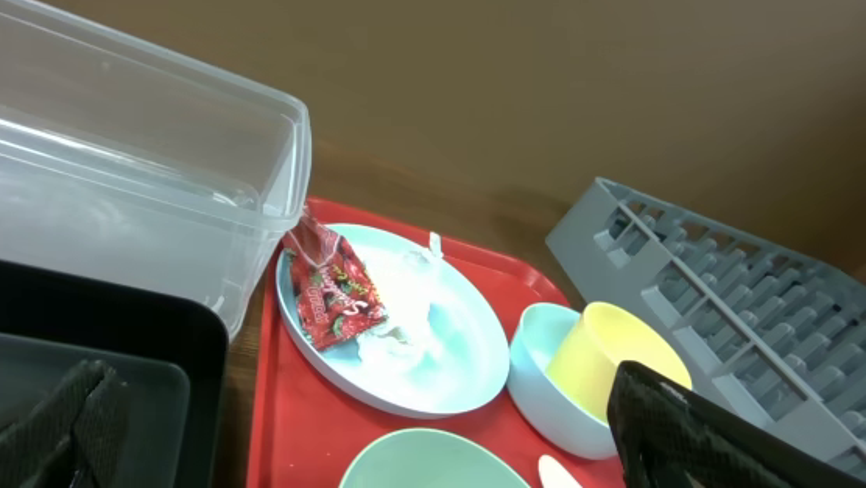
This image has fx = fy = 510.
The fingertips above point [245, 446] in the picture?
Yes.
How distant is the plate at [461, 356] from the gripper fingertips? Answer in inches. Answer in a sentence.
Right now, the plate at [461, 356] is 11.9in from the gripper tips.
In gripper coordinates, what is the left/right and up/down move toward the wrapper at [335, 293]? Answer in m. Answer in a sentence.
The sideways and vertical offset from the gripper's axis to the wrapper at [335, 293] is 0.022m to the left and 0.133m down.
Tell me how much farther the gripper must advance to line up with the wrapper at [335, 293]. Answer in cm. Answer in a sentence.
In the gripper's forward direction, the gap from the tips to the wrapper at [335, 293] measures 21.5cm.
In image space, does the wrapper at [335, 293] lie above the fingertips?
Yes.
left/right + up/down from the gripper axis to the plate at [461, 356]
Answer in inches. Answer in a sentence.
The alignment correction needed for the plate at [461, 356] in the gripper's frame is 2.8in to the right and 7.6in down.
